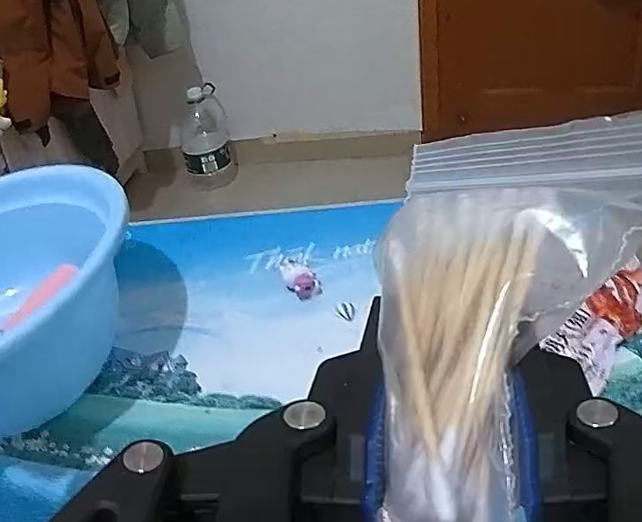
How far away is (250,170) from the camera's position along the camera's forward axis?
1827 millimetres

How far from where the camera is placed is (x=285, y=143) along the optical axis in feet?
5.965

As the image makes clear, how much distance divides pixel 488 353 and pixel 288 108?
1753 mm

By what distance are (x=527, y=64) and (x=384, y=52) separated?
46.4 cm

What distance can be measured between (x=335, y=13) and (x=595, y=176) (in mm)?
1616

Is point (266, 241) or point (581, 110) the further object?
point (581, 110)

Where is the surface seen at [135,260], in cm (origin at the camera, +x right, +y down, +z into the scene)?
(-17.3, 0.4, 47.8)

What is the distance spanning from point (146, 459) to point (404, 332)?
0.052 m

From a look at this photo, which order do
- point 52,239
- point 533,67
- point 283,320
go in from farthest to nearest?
point 533,67
point 52,239
point 283,320

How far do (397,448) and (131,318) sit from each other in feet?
1.189

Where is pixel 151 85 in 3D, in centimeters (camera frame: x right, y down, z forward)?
(-62.3, -58.4, 176.5)

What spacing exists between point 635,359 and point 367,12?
4.839 ft

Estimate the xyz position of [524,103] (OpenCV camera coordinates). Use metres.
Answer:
(0.658, -0.509, 1.607)

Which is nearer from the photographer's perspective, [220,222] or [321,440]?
[321,440]

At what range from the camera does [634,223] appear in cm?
9.0

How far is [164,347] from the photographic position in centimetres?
38.0

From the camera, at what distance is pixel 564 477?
0.065 m

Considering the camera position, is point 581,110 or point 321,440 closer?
point 321,440

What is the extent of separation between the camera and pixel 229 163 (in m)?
1.770

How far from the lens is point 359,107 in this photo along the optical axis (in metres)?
1.722

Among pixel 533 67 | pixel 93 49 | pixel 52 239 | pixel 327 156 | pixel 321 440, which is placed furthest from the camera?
pixel 327 156

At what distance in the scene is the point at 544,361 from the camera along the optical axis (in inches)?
3.53

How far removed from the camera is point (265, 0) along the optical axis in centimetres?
153.5
